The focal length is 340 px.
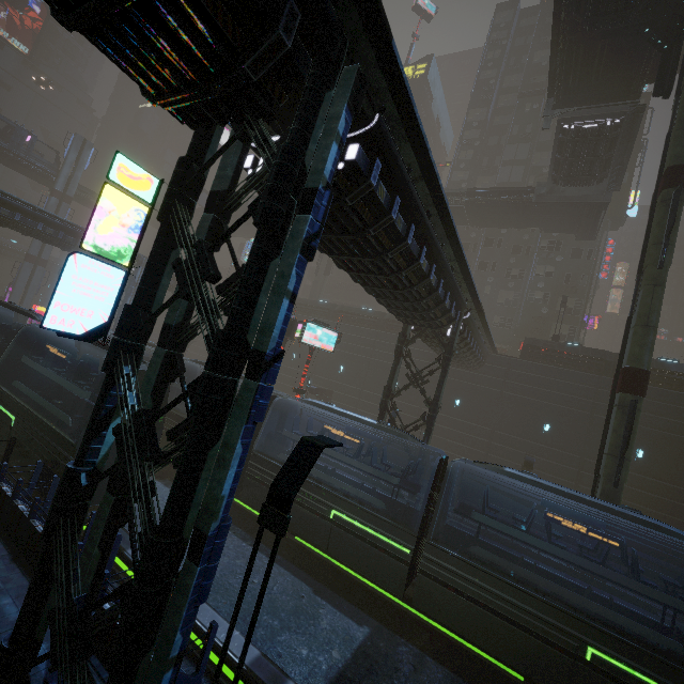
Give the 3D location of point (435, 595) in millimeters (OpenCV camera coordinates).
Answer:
(3057, 8297, 11180)

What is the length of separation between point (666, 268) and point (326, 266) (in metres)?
33.5

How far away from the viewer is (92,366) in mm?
14758

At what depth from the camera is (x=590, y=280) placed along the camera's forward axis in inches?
1430

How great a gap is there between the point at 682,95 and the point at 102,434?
1003 inches

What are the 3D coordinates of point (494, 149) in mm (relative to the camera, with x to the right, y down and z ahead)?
(19858, -25154, 44594)

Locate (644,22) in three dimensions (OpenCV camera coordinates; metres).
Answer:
(15.52, -16.34, 17.52)

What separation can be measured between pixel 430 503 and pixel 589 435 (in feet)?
61.7

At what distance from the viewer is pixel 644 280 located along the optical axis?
1439 centimetres

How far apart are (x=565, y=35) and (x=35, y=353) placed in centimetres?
3238

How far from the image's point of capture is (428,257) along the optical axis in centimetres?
1179

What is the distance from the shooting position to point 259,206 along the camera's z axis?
5215 millimetres

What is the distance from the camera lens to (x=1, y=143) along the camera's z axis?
40.2 meters

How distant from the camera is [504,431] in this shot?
2700 cm

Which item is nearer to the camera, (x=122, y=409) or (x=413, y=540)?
(x=122, y=409)

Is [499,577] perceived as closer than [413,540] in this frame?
Yes

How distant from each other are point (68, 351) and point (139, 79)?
1464cm

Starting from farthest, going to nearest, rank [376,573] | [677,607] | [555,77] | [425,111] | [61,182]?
[425,111]
[61,182]
[555,77]
[376,573]
[677,607]

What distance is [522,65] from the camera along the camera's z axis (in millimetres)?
45406

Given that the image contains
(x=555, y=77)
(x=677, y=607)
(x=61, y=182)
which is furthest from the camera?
(x=61, y=182)

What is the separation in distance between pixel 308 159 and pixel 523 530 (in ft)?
39.8

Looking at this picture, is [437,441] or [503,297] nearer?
[437,441]

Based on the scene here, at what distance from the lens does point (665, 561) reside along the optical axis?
21375 mm
